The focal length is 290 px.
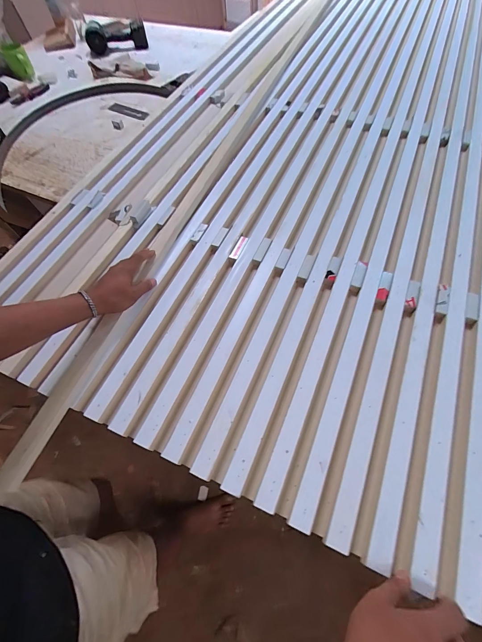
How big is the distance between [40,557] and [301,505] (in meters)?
0.362

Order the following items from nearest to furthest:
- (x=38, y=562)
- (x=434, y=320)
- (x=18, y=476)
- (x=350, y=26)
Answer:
(x=38, y=562) → (x=18, y=476) → (x=434, y=320) → (x=350, y=26)

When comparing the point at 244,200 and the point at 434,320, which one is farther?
the point at 244,200

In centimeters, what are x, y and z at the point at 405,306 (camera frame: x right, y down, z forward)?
(30.7, -2.6, 54.1)

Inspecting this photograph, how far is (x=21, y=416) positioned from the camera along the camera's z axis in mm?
1527

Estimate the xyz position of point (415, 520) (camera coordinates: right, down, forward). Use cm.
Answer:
(23.3, 26.6, 38.8)

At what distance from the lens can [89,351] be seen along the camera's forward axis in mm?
538

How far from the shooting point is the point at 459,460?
42.0cm

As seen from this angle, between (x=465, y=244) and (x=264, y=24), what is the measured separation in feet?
4.679

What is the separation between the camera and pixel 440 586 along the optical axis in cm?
35.3

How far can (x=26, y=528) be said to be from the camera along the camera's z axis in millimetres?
418

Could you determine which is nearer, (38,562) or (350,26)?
(38,562)

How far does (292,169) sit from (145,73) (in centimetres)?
107.2

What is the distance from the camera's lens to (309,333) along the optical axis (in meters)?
0.534

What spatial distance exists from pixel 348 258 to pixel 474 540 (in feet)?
1.561

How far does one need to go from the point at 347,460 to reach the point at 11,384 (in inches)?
70.32

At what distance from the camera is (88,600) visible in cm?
40.6

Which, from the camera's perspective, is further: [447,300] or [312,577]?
[312,577]

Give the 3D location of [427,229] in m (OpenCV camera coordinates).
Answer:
(0.411, -0.202, 0.641)

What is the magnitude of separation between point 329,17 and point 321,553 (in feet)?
7.108

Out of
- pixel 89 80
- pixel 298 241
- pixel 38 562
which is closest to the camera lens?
pixel 38 562

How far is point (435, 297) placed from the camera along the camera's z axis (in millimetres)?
548

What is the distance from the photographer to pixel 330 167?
758 millimetres
